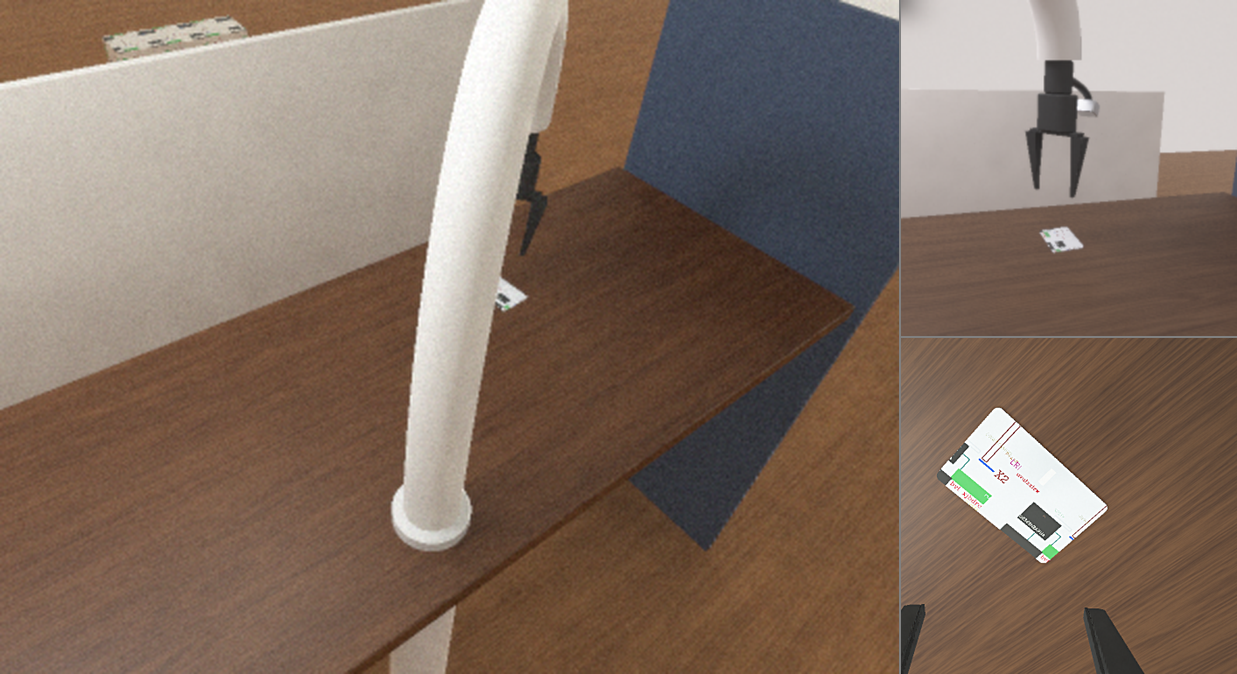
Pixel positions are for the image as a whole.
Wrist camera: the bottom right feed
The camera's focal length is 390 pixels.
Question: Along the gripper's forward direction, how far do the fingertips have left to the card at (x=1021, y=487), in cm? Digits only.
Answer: 8.5

